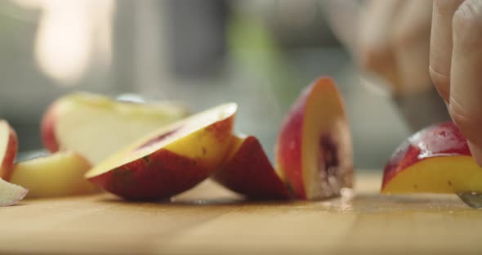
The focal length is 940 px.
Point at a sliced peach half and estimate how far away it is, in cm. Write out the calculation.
Pixel: (169, 157)
Opposite edges: (104, 188), (233, 124)
Apparent size = √((233 - 104)² + (188 - 124)²) = 144 px
Physical size ≈ 6.3 cm
Depth = focal length · physical size / apparent size = 940 · 6.3 / 144 = 41.1 cm
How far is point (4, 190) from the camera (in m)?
0.410
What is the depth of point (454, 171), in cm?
40.4
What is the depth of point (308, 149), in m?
0.444
